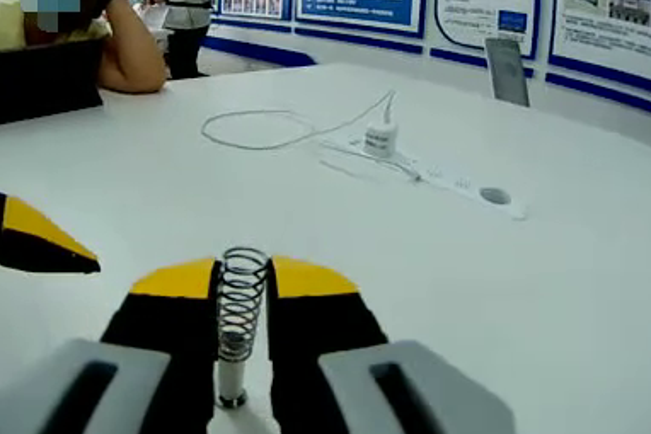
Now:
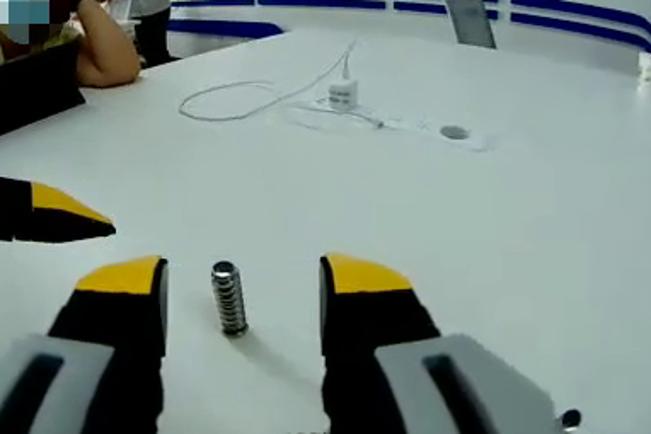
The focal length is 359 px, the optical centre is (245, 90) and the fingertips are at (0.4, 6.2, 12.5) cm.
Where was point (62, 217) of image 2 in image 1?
[36, 243]
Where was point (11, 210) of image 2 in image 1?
out of view
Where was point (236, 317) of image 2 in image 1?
[233, 388]
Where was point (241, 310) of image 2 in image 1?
[241, 384]
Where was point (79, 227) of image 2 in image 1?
[56, 258]
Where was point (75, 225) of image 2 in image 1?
[52, 256]
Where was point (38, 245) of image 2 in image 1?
[6, 271]
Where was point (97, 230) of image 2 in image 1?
[78, 265]
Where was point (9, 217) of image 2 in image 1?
out of view
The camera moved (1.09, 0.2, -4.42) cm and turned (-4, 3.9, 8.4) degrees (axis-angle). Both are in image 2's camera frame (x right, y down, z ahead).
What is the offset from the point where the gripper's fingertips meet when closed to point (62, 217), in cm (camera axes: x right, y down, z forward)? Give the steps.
In image 1: (36, 243)
Lens distortion: too large to triangulate
Depth ≈ 15.4 cm
Right of the camera ≈ -9.1 cm
Down from the camera ≈ 6.3 cm
From the fingertips = (right, down, depth) - fingertips = (-9.1, 6.3, 15.4) - (0.4, 6.2, 12.5) = (-9.5, 0.1, 2.9) cm
Would closing now pinch that exact spot? no
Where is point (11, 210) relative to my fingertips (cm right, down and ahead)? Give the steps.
In image 1: out of view, so can't triangulate
Depth ≈ 13.9 cm
Right of the camera ≈ -11.3 cm
Down from the camera ≈ 5.8 cm
From the fingertips = (right, down, depth) - fingertips = (-11.3, 5.8, 13.9) - (0.4, 6.2, 12.5) = (-11.7, -0.4, 1.4) cm
Would closing now pinch that exact spot? no
